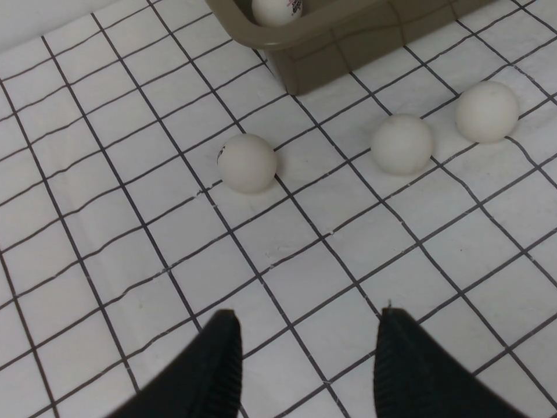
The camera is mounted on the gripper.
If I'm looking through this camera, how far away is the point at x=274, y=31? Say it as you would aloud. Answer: thirty-one centimetres
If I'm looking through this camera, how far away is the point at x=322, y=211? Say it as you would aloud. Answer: thirty-five centimetres
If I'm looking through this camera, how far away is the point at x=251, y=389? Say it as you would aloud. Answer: thirty centimetres
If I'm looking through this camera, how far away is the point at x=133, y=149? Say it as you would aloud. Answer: forty centimetres
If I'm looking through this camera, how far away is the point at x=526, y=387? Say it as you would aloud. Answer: twenty-eight centimetres
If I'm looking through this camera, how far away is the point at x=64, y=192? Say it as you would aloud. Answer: thirty-nine centimetres
